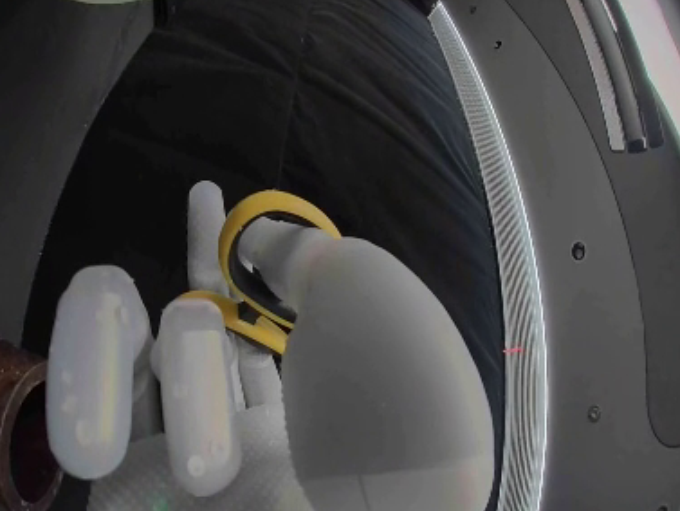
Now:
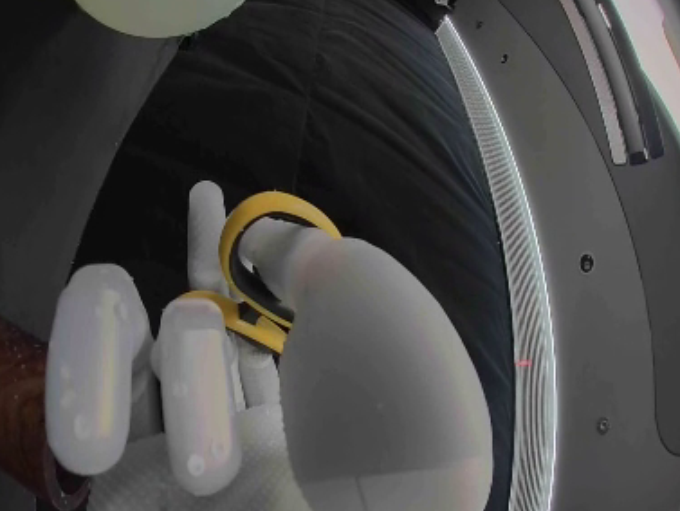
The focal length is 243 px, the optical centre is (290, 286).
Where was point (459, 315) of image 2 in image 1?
[450, 301]
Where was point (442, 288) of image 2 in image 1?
[434, 273]
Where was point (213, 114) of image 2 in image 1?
[196, 96]
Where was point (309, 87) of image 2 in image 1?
[297, 68]
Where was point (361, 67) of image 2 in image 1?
[351, 49]
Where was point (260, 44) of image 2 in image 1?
[246, 24]
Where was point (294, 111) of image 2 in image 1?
[281, 91]
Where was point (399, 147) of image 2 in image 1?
[390, 130]
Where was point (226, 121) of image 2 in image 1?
[209, 103]
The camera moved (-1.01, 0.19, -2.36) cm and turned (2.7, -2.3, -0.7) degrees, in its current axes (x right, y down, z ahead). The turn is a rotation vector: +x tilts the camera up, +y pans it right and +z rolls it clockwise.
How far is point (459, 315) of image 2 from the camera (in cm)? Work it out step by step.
Same point in image 1: (450, 301)
Lens distortion: too large to triangulate
Estimated depth ≈ 86.0 cm
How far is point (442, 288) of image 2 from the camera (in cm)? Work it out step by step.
Same point in image 1: (434, 273)
Lens distortion: too large to triangulate
Estimated depth ≈ 85.3 cm
